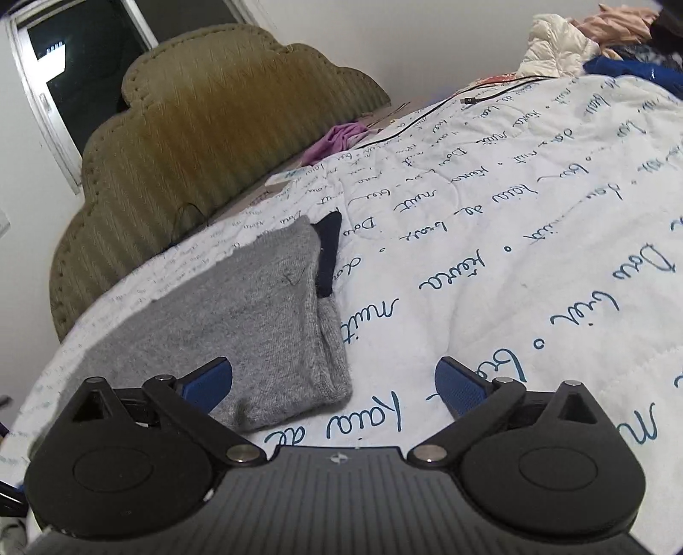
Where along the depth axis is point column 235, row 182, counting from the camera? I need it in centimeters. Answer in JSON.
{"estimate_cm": 117.4}
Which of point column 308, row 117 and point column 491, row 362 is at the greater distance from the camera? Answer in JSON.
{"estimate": "point column 308, row 117"}
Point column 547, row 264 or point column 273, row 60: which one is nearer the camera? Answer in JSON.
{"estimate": "point column 547, row 264"}
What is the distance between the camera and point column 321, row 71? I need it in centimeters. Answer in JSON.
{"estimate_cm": 141.2}
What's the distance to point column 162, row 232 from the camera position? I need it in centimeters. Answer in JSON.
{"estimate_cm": 98.7}
